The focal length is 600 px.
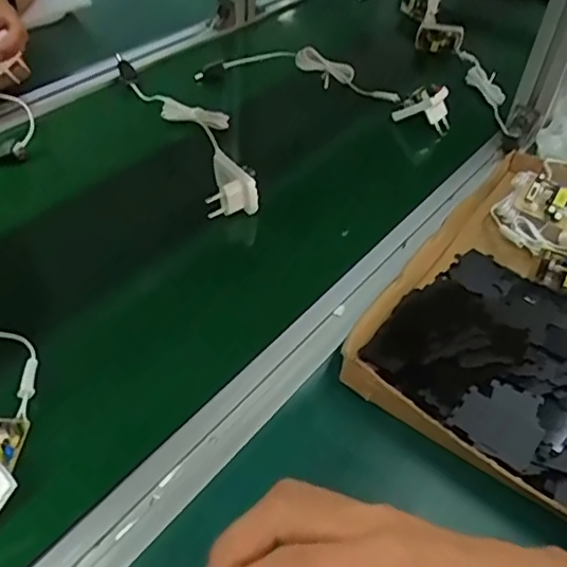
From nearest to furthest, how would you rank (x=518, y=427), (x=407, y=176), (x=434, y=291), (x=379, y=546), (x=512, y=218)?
1. (x=379, y=546)
2. (x=518, y=427)
3. (x=434, y=291)
4. (x=512, y=218)
5. (x=407, y=176)

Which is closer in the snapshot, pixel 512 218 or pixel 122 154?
pixel 512 218

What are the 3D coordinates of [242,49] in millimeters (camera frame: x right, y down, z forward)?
(-62, -358, 917)

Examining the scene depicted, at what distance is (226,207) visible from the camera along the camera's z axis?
55.3 cm

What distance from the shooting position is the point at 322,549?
0.756 feet

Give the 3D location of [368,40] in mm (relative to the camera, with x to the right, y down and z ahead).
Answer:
(145, -412, 1019)

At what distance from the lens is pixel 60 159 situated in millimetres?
847

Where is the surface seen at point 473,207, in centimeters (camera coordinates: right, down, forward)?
(17.1, -6.8, 54.1)

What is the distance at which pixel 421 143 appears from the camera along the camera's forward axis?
71.2cm

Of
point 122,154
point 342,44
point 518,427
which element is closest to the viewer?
point 518,427

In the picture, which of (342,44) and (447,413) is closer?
(447,413)

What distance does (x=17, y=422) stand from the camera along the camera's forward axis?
1.265ft

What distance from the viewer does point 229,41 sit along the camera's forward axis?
0.895 m

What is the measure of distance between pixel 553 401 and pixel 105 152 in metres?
0.659

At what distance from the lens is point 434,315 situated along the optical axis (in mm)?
449

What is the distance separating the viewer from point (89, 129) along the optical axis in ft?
2.671

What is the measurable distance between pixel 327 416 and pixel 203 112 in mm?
380

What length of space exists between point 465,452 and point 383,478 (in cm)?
6.8

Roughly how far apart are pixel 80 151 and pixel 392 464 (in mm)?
635

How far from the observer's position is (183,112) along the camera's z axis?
0.662 meters

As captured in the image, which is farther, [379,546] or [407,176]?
[407,176]

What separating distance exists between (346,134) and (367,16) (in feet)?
1.177

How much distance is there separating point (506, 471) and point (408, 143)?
453 mm
